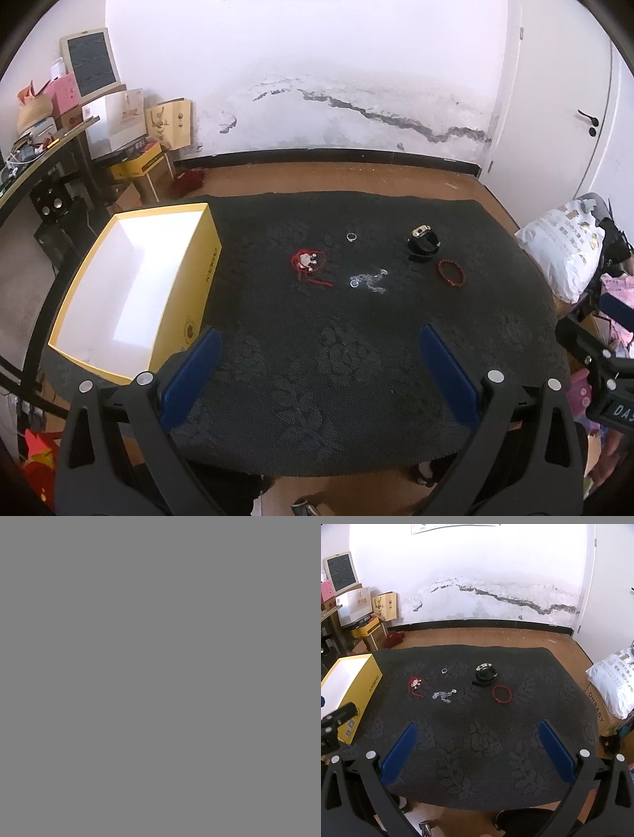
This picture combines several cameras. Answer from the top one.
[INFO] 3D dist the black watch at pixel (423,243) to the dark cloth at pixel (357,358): 9.9 inches
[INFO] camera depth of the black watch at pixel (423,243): 17.2 inches
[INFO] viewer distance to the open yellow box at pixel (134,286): 14.9 inches
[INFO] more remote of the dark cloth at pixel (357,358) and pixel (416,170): pixel (416,170)
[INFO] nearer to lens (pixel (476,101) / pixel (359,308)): pixel (359,308)
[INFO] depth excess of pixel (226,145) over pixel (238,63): 16.6 inches
